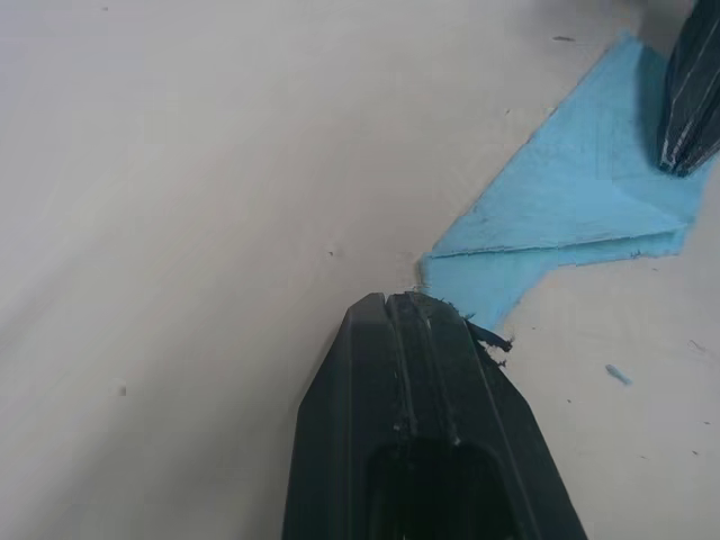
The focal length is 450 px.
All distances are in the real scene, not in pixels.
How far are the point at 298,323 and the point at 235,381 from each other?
18mm

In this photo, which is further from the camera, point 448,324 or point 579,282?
point 579,282

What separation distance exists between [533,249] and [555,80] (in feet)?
0.224

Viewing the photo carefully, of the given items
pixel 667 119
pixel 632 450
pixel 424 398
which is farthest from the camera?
pixel 667 119

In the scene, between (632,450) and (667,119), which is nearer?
(632,450)

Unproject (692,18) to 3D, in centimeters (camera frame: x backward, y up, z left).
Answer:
(-12.3, 7.0, -9.3)

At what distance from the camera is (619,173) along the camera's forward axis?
4.82 inches

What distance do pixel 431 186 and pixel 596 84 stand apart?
7.1 centimetres

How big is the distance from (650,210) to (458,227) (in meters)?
0.053

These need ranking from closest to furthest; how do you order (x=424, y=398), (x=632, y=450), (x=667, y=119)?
(x=424, y=398) < (x=632, y=450) < (x=667, y=119)

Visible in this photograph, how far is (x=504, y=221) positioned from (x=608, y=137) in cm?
4.7

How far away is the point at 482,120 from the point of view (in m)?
0.131

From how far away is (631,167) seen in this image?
12.4cm

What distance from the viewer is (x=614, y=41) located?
15.1 cm

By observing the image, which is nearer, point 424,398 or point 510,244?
point 424,398

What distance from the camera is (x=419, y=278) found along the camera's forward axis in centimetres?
10.5

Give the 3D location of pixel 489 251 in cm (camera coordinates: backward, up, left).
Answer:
(-10.7, 0.4, -3.1)

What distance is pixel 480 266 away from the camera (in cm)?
10.5

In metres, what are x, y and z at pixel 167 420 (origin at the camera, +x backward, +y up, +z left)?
(-0.086, -0.030, 0.038)

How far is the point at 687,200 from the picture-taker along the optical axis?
118 millimetres

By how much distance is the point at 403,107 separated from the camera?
0.437 feet

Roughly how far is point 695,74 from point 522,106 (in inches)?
1.71

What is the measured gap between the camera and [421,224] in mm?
113
